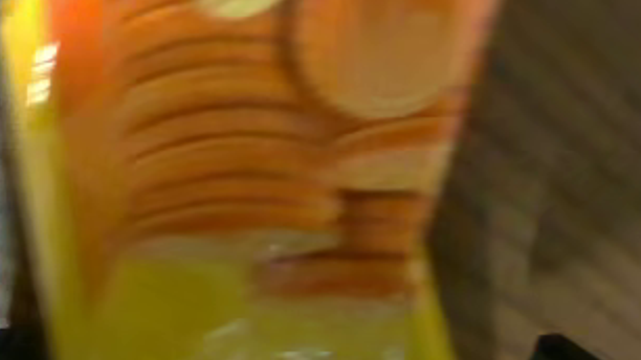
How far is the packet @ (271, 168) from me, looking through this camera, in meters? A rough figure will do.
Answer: 0.06 meters or so.
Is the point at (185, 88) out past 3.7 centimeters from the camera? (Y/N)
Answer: Y.
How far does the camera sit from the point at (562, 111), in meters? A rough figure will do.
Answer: Depth: 0.10 meters.
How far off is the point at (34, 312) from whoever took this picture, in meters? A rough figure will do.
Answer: The point at (34, 312) sits about 0.10 meters away.
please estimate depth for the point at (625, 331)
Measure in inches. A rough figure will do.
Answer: I'd estimate 5 inches.
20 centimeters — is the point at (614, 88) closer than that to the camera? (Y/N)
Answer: Y.
